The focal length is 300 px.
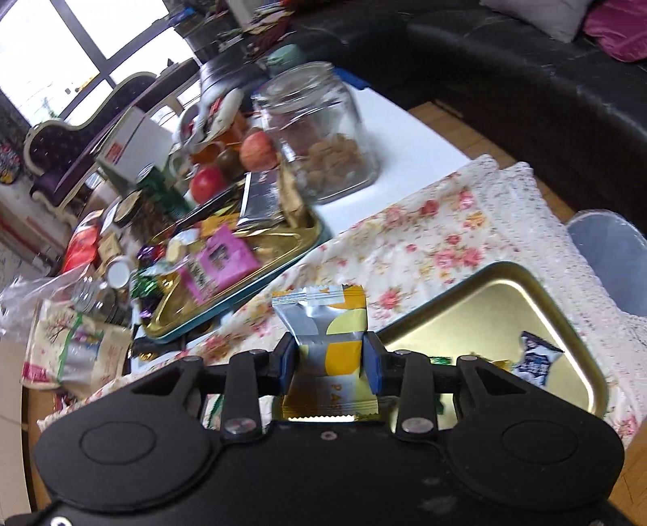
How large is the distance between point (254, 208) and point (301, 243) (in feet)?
0.292

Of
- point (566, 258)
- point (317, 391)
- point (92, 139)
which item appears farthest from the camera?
point (92, 139)

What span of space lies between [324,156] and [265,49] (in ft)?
2.877

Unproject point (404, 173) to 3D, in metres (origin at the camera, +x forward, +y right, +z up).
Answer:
(0.430, 0.110, 0.139)

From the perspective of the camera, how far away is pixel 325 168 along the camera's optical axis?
40.8cm

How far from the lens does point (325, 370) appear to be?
12.9 cm

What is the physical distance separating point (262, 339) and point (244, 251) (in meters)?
0.114

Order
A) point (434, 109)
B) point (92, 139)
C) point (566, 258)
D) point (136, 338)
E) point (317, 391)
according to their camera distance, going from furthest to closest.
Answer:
1. point (92, 139)
2. point (434, 109)
3. point (136, 338)
4. point (566, 258)
5. point (317, 391)

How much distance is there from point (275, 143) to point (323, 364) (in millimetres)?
327

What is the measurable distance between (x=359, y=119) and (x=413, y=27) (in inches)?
26.08

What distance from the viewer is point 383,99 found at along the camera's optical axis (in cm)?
56.1

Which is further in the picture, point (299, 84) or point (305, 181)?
point (305, 181)

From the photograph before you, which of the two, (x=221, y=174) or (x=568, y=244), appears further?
(x=221, y=174)

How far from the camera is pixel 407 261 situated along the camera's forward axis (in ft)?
1.152

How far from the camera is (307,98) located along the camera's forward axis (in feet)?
1.061

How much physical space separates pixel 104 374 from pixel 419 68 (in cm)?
116.2

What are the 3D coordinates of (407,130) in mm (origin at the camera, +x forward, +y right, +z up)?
(481, 134, 237)

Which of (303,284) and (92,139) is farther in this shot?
(92,139)

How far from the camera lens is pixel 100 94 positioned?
1658 mm

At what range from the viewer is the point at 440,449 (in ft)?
0.160

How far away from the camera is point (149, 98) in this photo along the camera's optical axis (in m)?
1.561

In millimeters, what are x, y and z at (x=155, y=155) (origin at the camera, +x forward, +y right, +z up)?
(576, -404, 253)

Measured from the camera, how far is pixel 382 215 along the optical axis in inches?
13.91
